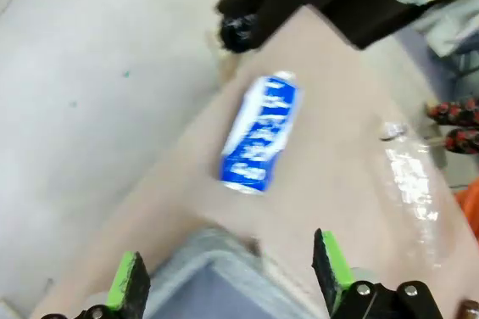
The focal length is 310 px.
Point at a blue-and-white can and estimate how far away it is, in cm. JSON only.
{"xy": [260, 133], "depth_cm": 32.2}
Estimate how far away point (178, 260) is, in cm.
30.0
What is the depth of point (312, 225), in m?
0.384
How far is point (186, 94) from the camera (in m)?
1.216
